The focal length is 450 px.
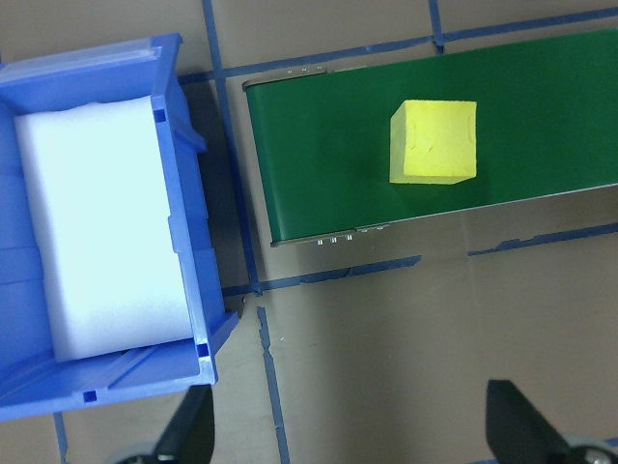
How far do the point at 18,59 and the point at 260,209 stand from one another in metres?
0.315

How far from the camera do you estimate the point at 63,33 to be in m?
0.491

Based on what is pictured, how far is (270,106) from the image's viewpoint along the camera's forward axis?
1.379 feet

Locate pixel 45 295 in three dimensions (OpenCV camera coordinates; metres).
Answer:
(-0.274, 0.064, 0.457)

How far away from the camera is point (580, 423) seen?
1.624 ft

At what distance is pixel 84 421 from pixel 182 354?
0.593 feet

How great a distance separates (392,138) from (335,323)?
210 mm

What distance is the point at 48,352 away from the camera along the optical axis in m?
0.450

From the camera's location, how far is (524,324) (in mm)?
494

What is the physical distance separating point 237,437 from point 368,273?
0.234 meters

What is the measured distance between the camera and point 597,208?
1.614 feet

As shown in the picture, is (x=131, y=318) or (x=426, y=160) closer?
(x=426, y=160)

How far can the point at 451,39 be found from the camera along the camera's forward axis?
0.490 metres

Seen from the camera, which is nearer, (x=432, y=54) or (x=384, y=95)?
(x=384, y=95)

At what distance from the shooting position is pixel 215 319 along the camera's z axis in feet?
1.430

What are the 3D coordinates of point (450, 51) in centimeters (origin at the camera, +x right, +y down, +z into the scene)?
(15.1, -19.9, 49.1)

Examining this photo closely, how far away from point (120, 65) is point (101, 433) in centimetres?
39.4

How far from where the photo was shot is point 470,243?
0.492 m

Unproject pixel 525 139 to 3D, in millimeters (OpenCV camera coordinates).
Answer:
(201, -87, 421)

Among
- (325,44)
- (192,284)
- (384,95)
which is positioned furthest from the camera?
(325,44)

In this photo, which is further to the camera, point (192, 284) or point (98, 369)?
point (98, 369)

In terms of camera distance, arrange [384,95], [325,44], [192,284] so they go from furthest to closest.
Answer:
[325,44]
[384,95]
[192,284]

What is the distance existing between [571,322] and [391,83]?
1.075 feet
